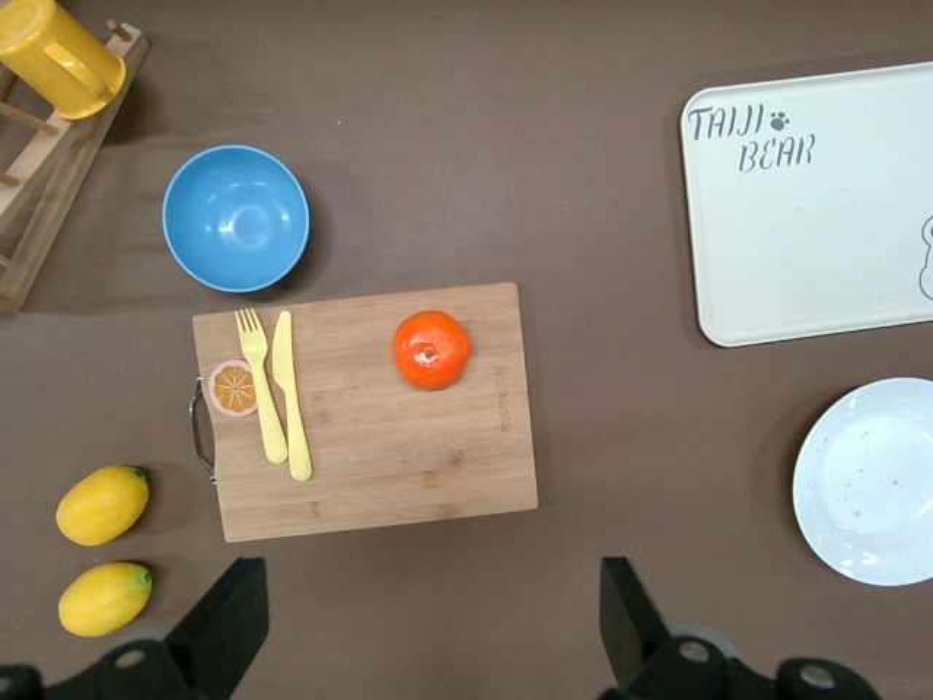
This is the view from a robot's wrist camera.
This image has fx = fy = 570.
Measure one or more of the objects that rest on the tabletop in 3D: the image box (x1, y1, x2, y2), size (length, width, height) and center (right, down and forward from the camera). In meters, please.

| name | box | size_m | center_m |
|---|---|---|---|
| yellow lemon | [55, 465, 149, 545] | [0.079, 0.061, 0.056] | [-0.350, 0.149, 0.558] |
| blue bowl | [162, 144, 311, 293] | [0.130, 0.130, 0.043] | [-0.217, -0.124, 0.550] |

